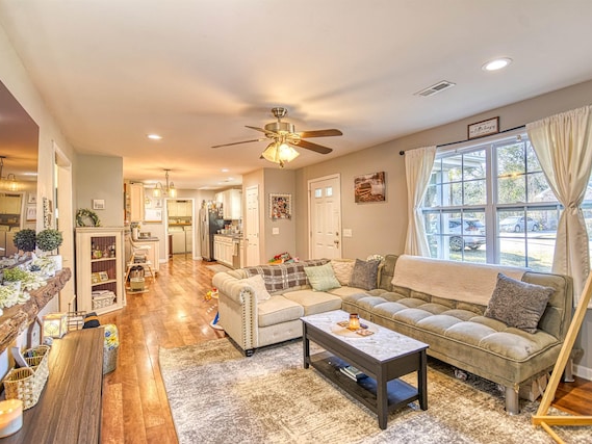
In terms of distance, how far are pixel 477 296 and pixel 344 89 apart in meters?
2.24

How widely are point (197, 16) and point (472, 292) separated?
122 inches

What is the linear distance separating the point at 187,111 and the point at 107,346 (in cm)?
228

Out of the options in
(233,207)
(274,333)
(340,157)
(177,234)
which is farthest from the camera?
(177,234)

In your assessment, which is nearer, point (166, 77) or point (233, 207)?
point (166, 77)

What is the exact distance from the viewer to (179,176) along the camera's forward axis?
7662 millimetres

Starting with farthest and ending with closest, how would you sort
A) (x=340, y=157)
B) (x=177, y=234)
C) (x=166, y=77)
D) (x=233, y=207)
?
(x=177, y=234), (x=233, y=207), (x=340, y=157), (x=166, y=77)

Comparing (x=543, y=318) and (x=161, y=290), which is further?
(x=161, y=290)

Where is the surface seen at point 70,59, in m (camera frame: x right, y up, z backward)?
(-1.48, 1.07, -2.19)

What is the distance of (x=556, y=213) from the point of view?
288 centimetres

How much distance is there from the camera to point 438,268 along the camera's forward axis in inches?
134

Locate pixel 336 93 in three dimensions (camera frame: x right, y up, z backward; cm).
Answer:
(35, 111, -278)

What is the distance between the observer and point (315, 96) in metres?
2.84

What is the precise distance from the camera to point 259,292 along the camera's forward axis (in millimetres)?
3598

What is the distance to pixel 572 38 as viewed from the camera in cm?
196

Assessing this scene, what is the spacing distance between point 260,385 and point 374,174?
3.29m

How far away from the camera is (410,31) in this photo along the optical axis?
1870mm

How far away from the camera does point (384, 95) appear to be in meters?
2.83

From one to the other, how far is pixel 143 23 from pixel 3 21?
28.5 inches

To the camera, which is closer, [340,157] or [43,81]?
[43,81]

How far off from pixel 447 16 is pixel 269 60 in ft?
3.62

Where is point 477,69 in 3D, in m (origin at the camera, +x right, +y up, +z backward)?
(1.34, 1.13, -2.35)

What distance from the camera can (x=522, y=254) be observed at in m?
3.13
